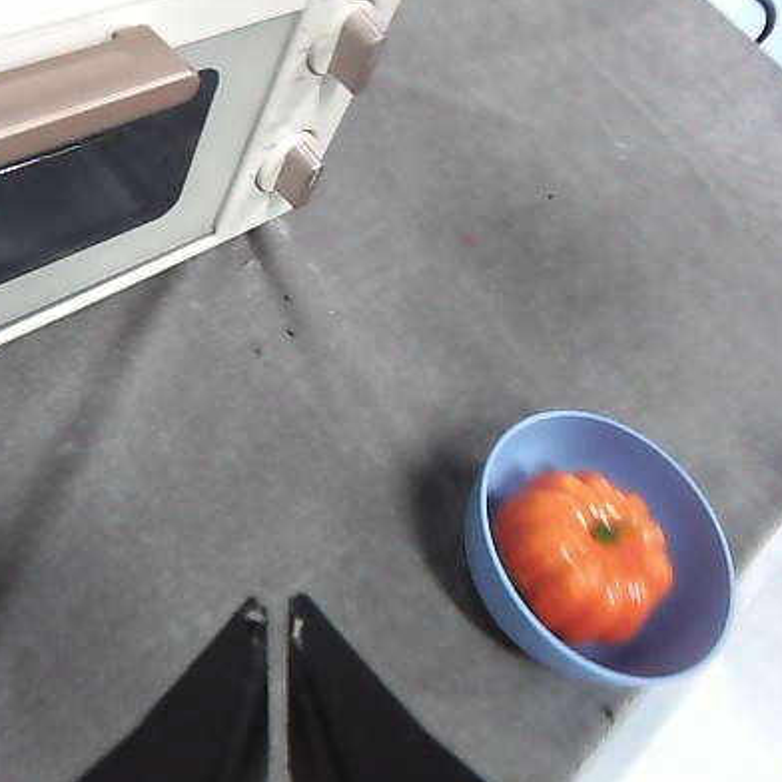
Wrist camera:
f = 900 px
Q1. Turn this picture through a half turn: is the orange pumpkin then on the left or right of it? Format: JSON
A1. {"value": "left"}

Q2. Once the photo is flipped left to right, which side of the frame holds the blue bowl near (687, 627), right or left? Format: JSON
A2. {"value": "left"}

